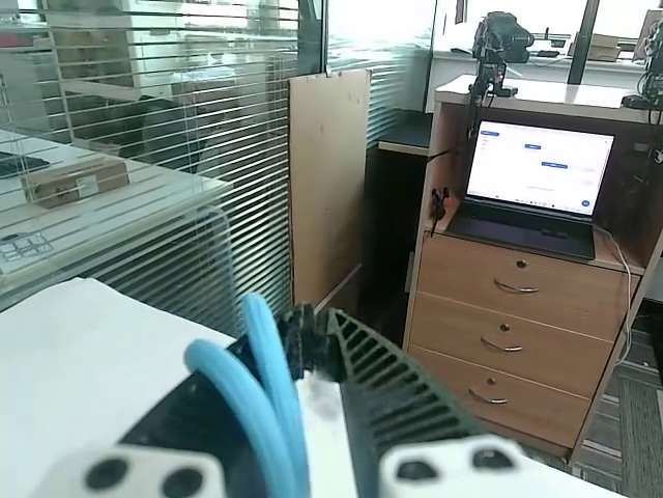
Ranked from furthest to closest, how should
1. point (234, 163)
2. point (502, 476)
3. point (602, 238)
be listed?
1. point (602, 238)
2. point (234, 163)
3. point (502, 476)

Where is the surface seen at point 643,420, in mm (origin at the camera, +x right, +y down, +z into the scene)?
(958, 542, 1476)

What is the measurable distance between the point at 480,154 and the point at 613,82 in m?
0.900

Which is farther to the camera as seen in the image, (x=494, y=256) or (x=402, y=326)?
(x=402, y=326)

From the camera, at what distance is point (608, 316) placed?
43.14 inches

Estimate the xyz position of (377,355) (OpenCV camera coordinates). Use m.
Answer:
(0.009, 0.025, 0.112)

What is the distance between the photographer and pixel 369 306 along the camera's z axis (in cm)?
180.2

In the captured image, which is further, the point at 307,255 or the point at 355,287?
the point at 355,287

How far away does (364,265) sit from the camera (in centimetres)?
166.3

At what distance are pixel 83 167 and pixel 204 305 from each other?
1.332ft

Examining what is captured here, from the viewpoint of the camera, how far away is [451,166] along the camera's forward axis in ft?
4.024

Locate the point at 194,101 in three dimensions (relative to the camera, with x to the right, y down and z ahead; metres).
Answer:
(-0.271, -0.273, 0.864)

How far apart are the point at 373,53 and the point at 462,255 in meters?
0.700

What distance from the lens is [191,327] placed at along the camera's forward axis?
0.621m

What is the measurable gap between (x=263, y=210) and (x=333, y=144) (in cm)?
30.8

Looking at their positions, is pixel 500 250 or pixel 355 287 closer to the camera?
pixel 500 250

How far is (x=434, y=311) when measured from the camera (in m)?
1.262

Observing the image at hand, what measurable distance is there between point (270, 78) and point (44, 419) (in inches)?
31.45

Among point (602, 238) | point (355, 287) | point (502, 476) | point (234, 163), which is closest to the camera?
point (502, 476)

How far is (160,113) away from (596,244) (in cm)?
100.0

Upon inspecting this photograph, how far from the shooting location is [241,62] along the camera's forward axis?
94.8 centimetres

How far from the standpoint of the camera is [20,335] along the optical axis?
0.587 metres

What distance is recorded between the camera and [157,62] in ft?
2.552
